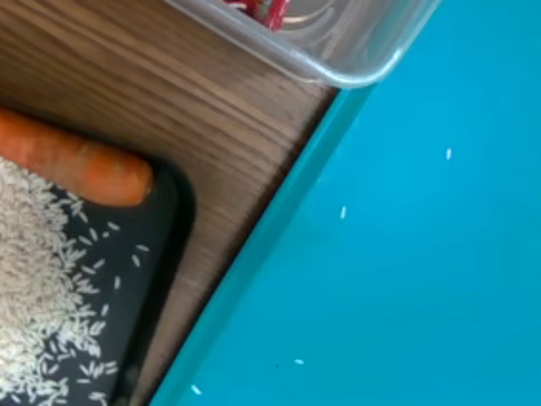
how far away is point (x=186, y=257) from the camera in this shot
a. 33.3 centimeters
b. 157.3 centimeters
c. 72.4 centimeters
a
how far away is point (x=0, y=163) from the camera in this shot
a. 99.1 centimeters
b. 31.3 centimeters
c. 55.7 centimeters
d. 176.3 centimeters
b
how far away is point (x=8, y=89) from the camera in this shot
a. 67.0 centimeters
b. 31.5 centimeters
b
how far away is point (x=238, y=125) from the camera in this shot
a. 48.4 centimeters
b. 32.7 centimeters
b
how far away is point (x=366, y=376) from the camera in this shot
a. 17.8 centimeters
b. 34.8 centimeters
b
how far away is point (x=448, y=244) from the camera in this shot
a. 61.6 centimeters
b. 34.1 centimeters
b
